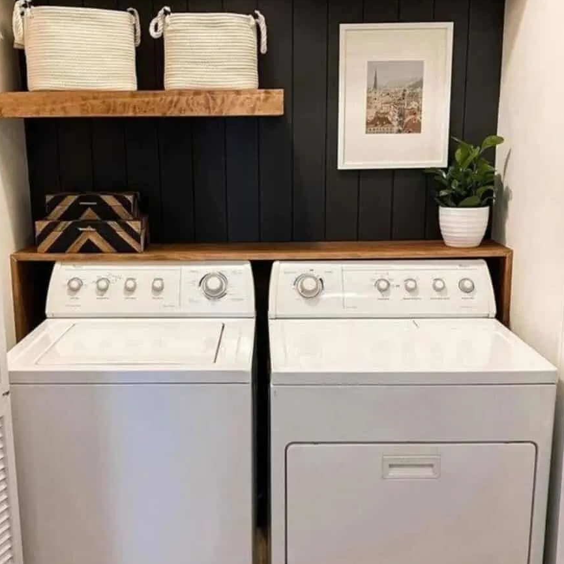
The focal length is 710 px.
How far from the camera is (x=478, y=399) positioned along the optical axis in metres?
1.75

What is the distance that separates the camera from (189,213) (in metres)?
2.48

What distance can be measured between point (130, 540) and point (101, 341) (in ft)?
1.79

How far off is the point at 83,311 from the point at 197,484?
2.38ft

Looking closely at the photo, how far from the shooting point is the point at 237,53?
82.6 inches

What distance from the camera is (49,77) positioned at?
208cm

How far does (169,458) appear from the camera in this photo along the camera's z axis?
1.77 metres

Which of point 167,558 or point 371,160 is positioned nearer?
point 167,558

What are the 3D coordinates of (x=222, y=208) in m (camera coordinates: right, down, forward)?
(-0.21, -0.25, 2.47)

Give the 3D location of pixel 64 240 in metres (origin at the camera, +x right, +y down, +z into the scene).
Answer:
(-0.69, -0.13, 2.23)

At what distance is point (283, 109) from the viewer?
2240mm

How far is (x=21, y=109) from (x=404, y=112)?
122cm

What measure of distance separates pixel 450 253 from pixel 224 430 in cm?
95

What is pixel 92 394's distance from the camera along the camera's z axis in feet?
5.72

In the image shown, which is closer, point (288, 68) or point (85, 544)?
point (85, 544)

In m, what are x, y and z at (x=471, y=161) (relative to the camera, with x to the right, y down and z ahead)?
(0.60, -0.38, 2.24)

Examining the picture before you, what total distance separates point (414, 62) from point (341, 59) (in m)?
0.24

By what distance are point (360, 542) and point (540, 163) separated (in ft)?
3.75

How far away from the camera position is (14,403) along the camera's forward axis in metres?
1.75

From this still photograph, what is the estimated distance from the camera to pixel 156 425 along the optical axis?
1.76 m

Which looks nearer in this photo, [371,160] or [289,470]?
[289,470]
